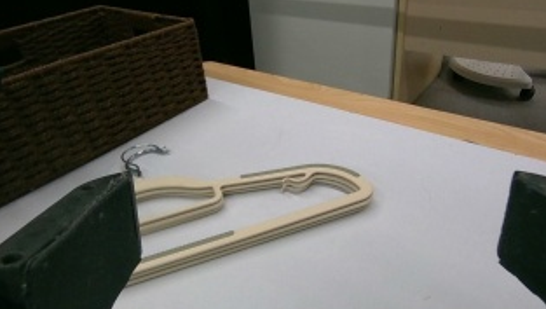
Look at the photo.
In this picture, how far from the camera is the point at 318,254?
313 mm
In this picture, how far from the camera is the point at 232,156?
450 mm
In this picture, how far from the camera is the point at 273,114?
529 mm
In this picture, how far from the camera is the point at 124,88?
479 mm
In this picture, how far from the camera is the point at 341,75?
1647 mm
In this picture, how far from the camera is the point at 428,252?
301 mm
what depth is the point at 346,233 at
329 mm
